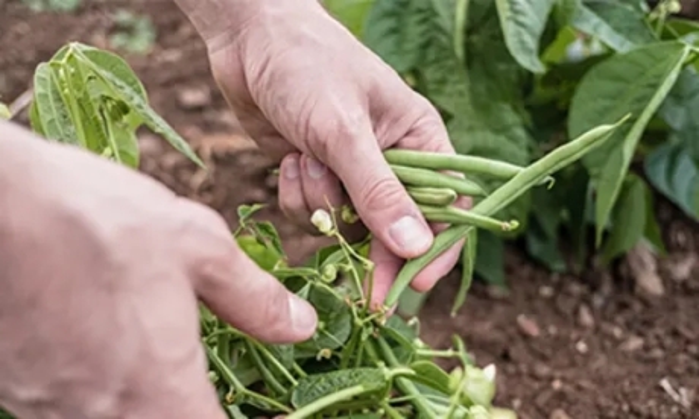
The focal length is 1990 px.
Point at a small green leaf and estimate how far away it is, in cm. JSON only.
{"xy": [616, 102], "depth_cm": 107.9}
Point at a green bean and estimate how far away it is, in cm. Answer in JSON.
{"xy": [502, 201], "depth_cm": 88.6}
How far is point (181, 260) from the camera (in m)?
0.73
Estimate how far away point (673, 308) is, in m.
1.24
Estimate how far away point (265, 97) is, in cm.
95.5
